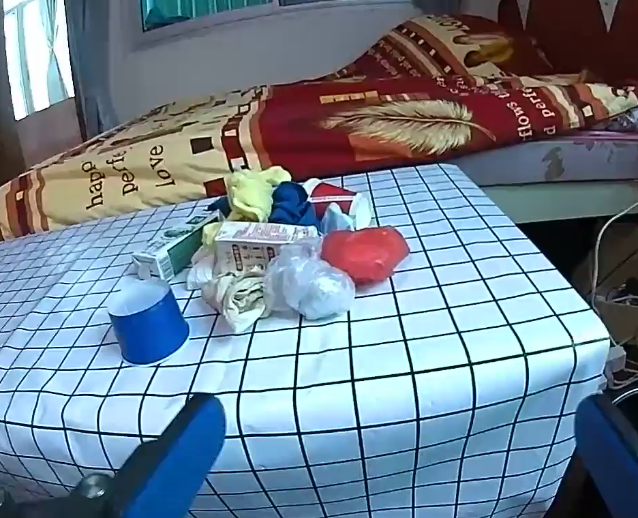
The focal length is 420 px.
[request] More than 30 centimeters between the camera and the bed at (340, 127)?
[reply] Yes
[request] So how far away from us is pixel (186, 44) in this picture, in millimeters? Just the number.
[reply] 1981
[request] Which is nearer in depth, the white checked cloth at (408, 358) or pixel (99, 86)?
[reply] white checked cloth at (408, 358)
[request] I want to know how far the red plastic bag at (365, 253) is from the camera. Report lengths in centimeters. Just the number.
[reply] 39.5
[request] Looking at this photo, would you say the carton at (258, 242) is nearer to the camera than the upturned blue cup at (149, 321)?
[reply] No
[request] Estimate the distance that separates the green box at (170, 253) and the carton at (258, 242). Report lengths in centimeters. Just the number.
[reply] 14.9
